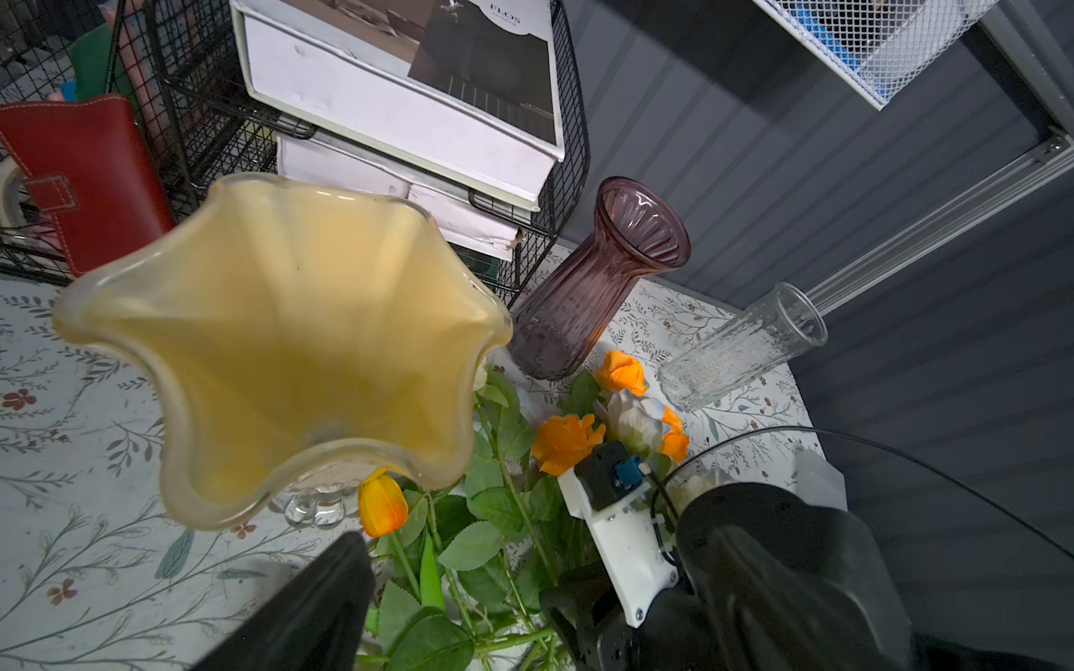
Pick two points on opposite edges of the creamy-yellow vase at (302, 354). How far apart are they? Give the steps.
True span ≈ 11.6 cm
Opposite edges: (206, 199), (370, 464)
Apparent span = √((370 − 206)² + (464 − 199)²) = 312 px
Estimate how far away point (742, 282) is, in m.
0.731
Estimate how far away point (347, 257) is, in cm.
19.6
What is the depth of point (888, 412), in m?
0.622
